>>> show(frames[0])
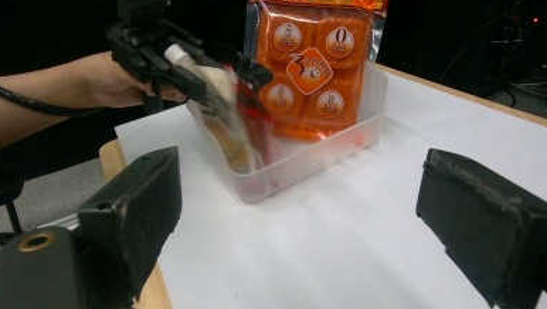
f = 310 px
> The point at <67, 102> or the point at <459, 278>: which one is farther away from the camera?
The point at <67, 102>
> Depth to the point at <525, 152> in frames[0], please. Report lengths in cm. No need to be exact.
~38 cm
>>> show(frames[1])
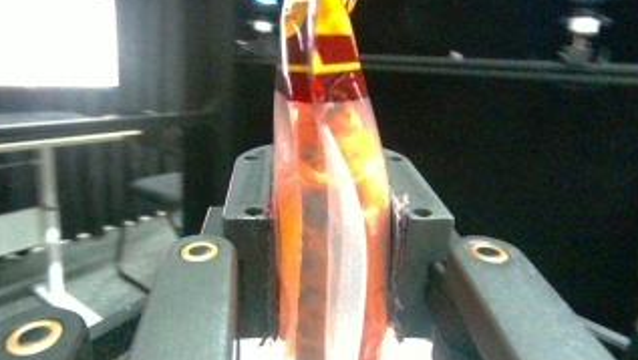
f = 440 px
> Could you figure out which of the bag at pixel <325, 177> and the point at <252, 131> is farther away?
The point at <252, 131>
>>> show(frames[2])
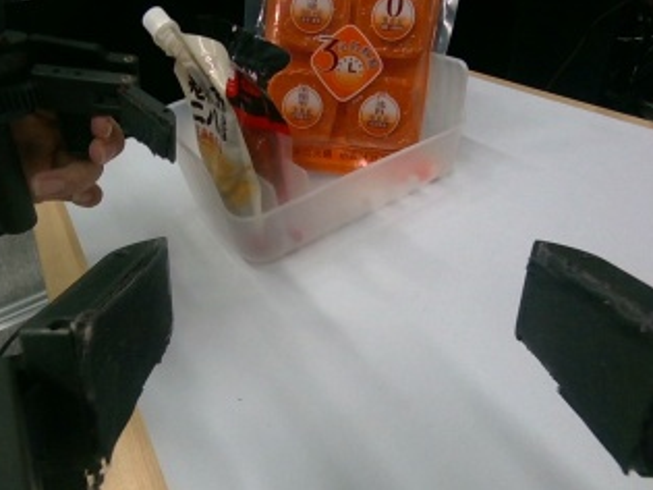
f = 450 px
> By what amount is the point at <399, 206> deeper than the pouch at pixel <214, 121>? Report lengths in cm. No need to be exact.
~9 cm
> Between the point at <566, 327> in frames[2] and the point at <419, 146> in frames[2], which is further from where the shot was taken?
The point at <419, 146> in frames[2]
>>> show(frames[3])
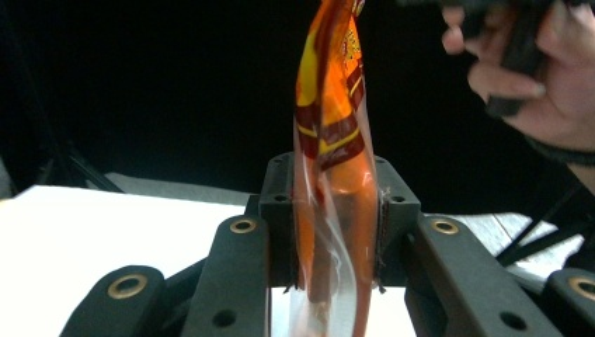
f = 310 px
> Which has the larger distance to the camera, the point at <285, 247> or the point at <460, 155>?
The point at <460, 155>
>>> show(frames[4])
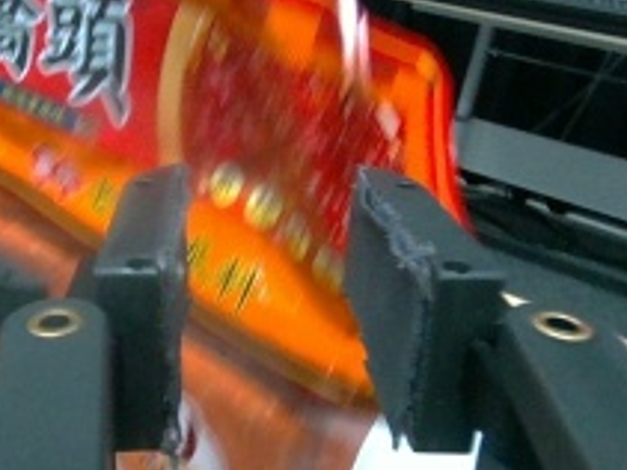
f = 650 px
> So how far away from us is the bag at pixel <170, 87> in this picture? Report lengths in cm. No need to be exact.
~16 cm
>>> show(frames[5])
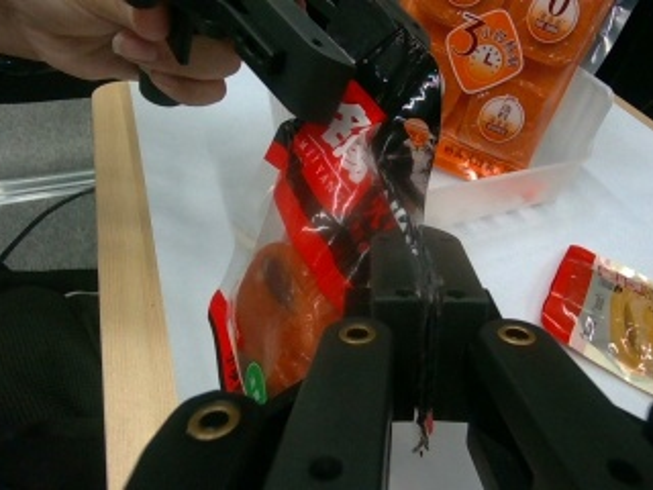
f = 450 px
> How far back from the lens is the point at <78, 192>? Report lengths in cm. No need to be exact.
~129 cm
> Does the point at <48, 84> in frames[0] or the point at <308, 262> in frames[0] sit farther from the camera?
The point at <48, 84> in frames[0]
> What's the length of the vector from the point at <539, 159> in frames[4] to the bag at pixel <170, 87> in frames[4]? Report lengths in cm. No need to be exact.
~182 cm
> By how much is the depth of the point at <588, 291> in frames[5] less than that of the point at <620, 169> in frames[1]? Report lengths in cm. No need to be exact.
75 cm
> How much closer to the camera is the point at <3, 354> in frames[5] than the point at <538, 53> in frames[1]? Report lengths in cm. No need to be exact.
82 cm
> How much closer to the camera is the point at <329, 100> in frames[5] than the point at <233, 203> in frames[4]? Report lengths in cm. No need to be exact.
3 cm
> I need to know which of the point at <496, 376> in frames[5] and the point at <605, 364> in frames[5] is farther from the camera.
The point at <605, 364> in frames[5]
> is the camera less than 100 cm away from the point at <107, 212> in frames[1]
No
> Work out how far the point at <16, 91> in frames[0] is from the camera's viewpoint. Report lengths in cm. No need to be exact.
~37 cm
